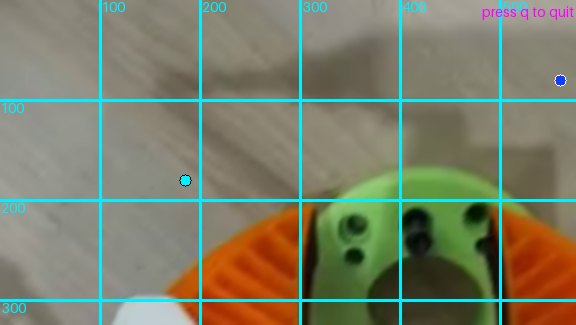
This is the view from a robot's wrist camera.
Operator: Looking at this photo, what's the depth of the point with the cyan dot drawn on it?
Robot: The distance from the camera to the point with the cyan dot drawn on it is 233 mm.
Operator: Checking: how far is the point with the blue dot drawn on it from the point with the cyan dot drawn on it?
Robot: The 3D distance between the point with the blue dot drawn on it and the point with the cyan dot drawn on it comes to 127 mm.
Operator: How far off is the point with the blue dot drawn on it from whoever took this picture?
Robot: The camera is separated from the point with the blue dot drawn on it by 209 mm.
